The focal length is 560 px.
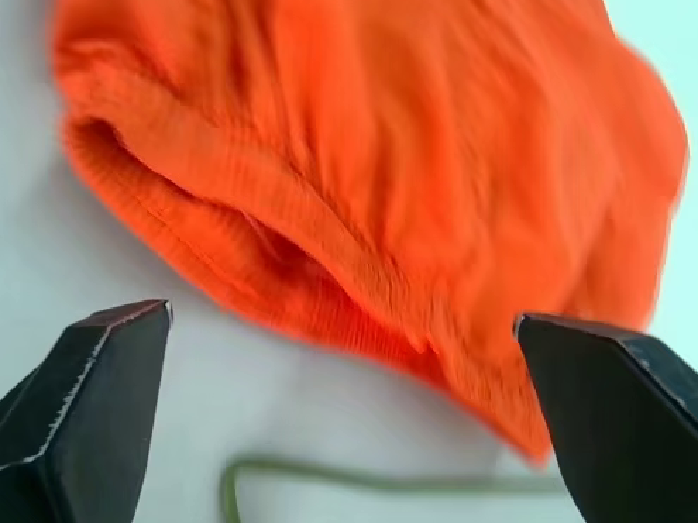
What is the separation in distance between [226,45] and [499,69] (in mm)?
131

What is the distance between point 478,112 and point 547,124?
3.4cm

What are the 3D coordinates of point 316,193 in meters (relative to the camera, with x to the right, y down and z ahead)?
(-0.010, -0.019, 0.160)

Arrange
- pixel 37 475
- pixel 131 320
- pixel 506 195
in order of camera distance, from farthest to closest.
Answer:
pixel 506 195 > pixel 131 320 > pixel 37 475

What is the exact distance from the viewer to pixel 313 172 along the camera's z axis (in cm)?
16.2

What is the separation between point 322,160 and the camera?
0.536ft

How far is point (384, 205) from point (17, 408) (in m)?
0.130

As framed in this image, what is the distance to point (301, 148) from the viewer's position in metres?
0.160

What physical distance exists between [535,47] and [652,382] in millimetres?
227

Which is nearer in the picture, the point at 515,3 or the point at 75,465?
the point at 75,465

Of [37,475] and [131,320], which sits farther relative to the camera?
[131,320]

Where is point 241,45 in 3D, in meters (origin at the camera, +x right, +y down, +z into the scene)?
(-0.031, -0.062, 0.160)

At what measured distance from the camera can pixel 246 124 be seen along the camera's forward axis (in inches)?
5.99

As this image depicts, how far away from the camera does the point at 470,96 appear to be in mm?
225

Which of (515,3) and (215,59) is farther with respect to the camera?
(515,3)

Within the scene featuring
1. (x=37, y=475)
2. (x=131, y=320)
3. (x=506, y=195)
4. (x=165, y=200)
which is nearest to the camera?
(x=37, y=475)

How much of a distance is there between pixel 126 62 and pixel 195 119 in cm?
2.1

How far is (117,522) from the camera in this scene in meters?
0.070

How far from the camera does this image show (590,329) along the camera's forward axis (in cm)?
8.5

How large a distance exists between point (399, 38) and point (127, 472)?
0.581 feet

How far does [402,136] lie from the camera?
0.620 feet

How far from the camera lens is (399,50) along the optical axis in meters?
0.202

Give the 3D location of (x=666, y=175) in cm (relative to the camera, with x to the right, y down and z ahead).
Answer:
(16.7, -4.5, 30.6)
